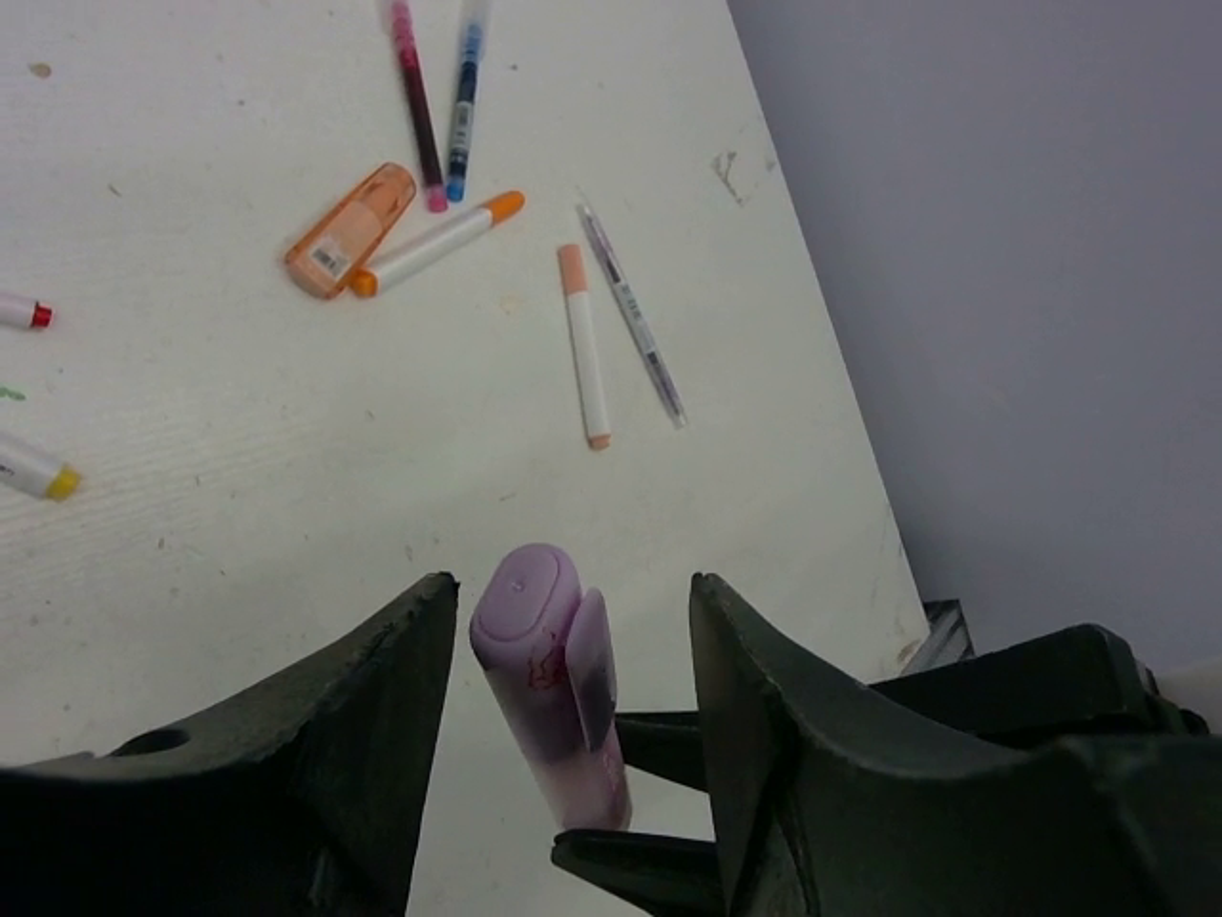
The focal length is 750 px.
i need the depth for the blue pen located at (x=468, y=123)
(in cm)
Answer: 40.4 cm.
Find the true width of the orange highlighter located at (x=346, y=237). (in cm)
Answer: Roughly 2.4 cm.
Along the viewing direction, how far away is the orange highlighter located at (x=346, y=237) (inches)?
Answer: Its depth is about 13.2 in.
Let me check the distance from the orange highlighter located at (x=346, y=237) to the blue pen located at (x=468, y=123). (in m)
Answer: It comes to 0.116 m.
